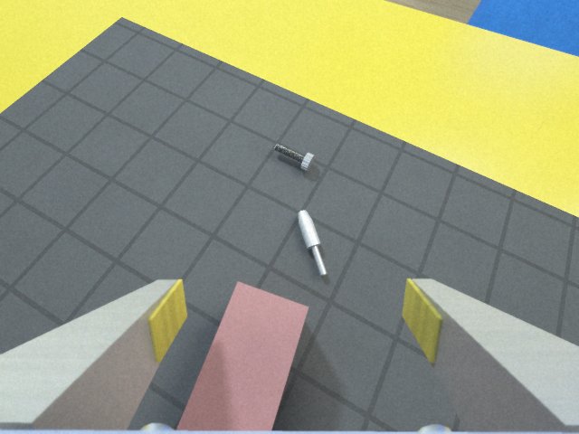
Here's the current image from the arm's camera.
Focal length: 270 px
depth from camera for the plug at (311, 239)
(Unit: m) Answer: about 0.161 metres
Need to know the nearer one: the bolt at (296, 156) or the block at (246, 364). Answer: the block
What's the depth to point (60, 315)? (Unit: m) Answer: about 0.148 metres
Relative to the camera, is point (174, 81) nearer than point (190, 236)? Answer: no
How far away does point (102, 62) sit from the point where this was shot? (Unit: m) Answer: about 0.220 metres
